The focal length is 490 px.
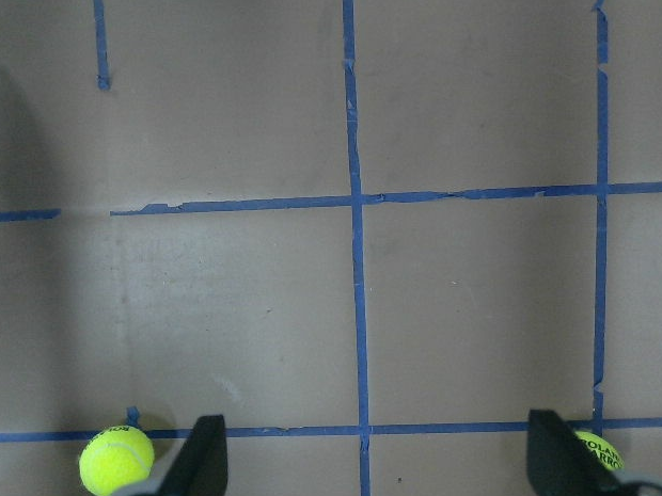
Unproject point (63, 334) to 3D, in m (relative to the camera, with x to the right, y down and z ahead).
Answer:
(-0.280, 0.091, 0.522)

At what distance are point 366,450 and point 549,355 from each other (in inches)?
8.29

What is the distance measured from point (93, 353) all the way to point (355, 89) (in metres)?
0.38

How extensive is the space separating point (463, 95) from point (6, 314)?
20.38 inches

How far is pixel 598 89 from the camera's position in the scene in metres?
0.46

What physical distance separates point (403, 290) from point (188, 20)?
0.34 metres

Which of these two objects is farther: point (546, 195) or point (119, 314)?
point (119, 314)

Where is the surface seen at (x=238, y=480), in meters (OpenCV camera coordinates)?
(-0.098, 0.248, 0.530)

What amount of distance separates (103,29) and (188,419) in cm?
40.3

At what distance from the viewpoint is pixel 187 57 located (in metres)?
0.48

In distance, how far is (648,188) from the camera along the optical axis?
467mm

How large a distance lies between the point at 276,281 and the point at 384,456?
0.22 meters

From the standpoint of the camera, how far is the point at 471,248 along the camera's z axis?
0.48 m

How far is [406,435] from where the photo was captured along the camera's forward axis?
0.51 meters

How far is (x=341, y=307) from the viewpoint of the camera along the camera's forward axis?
500 mm

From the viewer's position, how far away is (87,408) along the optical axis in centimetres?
53.0

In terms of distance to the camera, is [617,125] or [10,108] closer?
[617,125]

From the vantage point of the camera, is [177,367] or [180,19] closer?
[180,19]

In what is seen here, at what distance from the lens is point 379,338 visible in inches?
19.74

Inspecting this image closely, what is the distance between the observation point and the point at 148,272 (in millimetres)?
508

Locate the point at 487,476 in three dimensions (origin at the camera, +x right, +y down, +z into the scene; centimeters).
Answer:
(16.3, 23.8, 51.2)
